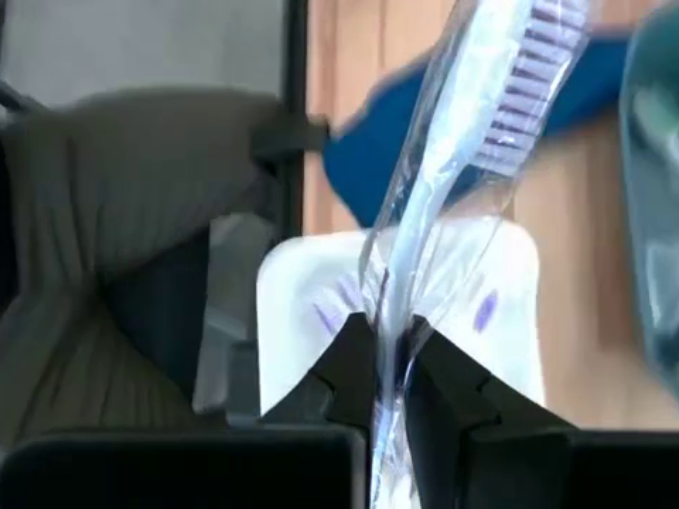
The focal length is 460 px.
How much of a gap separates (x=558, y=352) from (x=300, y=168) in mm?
209

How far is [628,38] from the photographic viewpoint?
273 millimetres

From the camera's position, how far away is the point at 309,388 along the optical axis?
0.228 ft

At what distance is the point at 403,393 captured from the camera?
0.298ft

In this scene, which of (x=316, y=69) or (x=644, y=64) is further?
(x=316, y=69)

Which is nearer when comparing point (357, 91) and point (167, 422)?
point (357, 91)

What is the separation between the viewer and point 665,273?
0.255m

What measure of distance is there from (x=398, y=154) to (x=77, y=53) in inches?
45.97

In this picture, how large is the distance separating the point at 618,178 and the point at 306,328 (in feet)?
0.678

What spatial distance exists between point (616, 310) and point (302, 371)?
184 mm

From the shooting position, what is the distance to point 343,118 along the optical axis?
332 millimetres

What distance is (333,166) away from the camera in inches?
12.80

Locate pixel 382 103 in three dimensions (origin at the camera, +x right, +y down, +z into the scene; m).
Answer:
(0.030, -0.105, 0.319)

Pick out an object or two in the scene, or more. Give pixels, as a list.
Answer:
- purple toothbrush (459,156)

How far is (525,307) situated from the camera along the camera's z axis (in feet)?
0.762

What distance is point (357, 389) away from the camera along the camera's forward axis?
69 mm

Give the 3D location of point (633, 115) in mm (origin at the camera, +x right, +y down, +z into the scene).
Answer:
(169, -80, 261)

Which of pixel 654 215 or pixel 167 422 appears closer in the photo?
pixel 654 215
